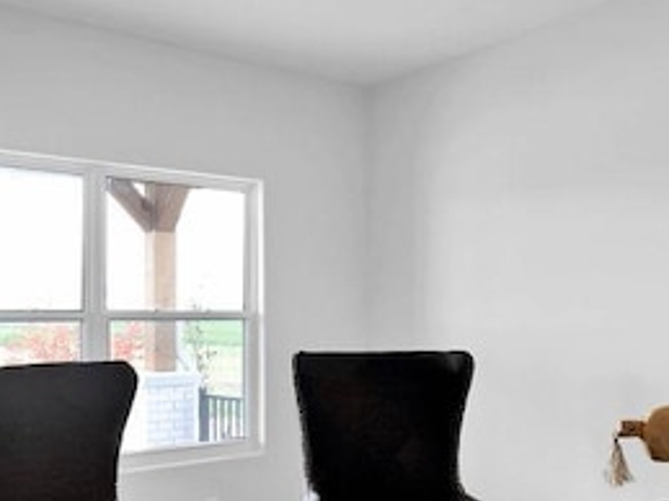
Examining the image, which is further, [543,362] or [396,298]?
[396,298]

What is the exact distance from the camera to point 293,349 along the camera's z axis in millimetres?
4042

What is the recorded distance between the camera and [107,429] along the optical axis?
7.73ft

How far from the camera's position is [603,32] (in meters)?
3.37

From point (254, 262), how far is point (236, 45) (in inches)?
40.8

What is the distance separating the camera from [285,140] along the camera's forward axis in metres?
4.13

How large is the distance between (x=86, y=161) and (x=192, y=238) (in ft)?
2.11

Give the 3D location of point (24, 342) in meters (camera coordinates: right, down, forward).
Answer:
(-1.30, 0.39, 3.28)

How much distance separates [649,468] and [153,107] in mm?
2618

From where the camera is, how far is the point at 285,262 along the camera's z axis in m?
4.06

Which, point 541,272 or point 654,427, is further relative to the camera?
point 541,272

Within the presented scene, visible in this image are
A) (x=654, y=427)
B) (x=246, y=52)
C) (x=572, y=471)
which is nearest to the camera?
(x=654, y=427)

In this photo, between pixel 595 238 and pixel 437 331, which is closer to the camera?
pixel 595 238

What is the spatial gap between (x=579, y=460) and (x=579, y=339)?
51 cm

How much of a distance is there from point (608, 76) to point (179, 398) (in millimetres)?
2367

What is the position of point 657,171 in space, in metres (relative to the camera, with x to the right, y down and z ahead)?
(1.25, -0.29, 3.13)

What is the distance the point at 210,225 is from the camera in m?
3.92

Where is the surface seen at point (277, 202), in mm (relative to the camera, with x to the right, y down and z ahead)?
(-291, -230, 4063)

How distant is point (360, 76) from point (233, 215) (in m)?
1.02

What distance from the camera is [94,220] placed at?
3.51 metres

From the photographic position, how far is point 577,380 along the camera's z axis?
10.9 ft

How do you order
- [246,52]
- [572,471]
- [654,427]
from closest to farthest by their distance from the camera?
1. [654,427]
2. [572,471]
3. [246,52]

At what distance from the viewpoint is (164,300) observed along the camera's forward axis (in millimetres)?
3713
